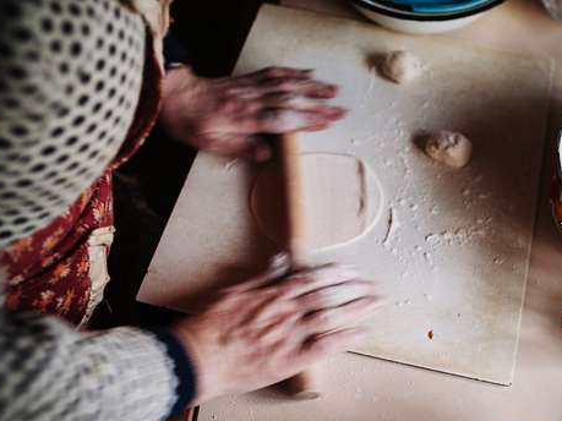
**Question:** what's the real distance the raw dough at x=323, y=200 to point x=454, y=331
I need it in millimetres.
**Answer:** 213 mm

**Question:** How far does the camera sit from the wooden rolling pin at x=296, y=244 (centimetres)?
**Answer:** 116.5 cm

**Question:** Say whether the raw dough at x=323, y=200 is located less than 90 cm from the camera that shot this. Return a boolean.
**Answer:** false

